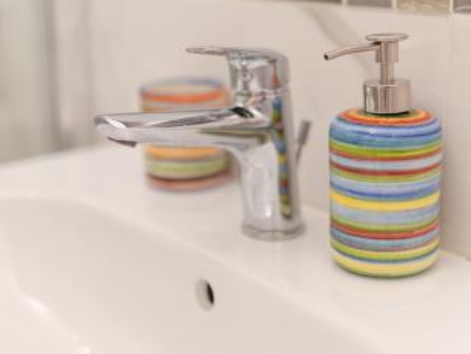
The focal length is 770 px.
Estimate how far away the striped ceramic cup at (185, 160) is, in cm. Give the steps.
Edges: (185, 77), (185, 191)
Physical size ≈ 11.8 cm
Size in the image = 191 − 77 = 114 px
Distance from the camera = focal length × physical size / size in the image = 770 × 11.8 / 114 = 79.7 cm
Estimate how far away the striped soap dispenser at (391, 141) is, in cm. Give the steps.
Edges: (382, 33), (389, 277)
Physical size ≈ 18.6 cm
Size in the image = √((389 − 382)² + (277 − 33)²) = 244 px
Distance from the camera = focal length × physical size / size in the image = 770 × 18.6 / 244 = 58.7 cm
